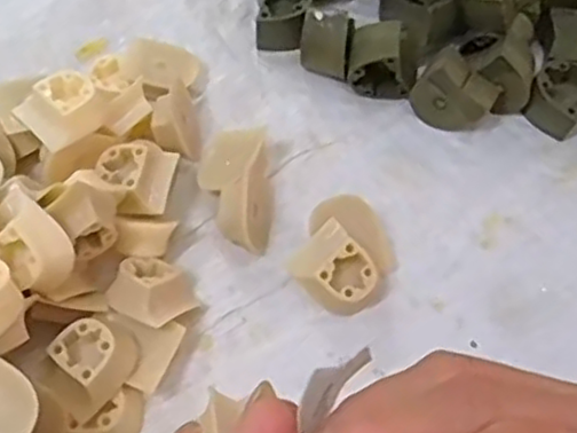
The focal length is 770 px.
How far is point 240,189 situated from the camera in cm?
44.3

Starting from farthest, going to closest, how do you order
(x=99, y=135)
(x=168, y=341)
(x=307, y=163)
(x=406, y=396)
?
(x=307, y=163) → (x=99, y=135) → (x=168, y=341) → (x=406, y=396)

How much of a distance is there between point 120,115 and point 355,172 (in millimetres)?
154

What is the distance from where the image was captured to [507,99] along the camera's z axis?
1.700ft

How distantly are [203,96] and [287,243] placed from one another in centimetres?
12.8

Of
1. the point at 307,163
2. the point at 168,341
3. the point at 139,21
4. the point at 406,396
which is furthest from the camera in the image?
the point at 139,21

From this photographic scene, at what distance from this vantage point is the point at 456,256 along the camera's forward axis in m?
0.47

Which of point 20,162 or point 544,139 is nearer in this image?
point 20,162

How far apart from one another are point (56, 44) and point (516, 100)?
0.32 metres

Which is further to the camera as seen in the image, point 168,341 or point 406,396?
point 168,341

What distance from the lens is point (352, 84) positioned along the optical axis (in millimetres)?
520

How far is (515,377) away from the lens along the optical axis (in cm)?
20.5

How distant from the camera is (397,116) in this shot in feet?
1.72

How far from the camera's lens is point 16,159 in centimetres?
46.1

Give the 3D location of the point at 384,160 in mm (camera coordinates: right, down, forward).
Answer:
(62, -36, 504)

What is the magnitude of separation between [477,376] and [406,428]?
0.03 metres

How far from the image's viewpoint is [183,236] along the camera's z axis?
463mm

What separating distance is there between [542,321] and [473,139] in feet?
0.43

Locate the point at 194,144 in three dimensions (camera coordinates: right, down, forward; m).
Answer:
(-0.061, -0.046, 0.488)

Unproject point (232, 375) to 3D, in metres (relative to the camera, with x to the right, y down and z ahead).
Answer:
(-0.031, 0.087, 0.421)

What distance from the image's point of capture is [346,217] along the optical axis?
447 mm

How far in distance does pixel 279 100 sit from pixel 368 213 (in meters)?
0.12

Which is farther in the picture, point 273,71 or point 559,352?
point 273,71
